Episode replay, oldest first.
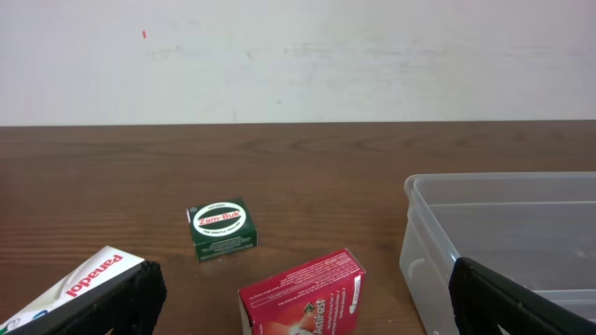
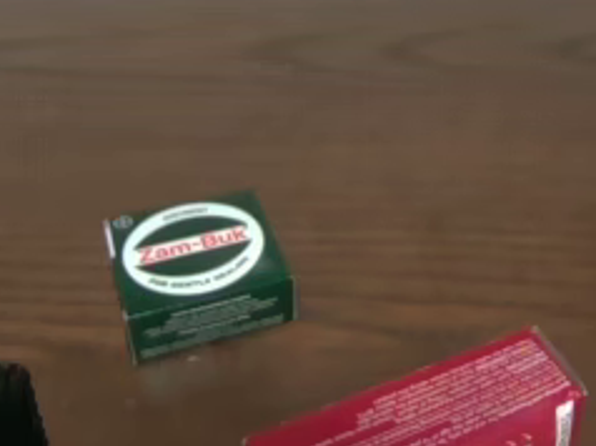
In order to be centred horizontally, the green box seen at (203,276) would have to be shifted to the right.
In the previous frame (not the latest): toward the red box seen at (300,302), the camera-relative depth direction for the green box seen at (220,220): closer
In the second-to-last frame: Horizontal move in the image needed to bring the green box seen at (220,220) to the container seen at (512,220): right.
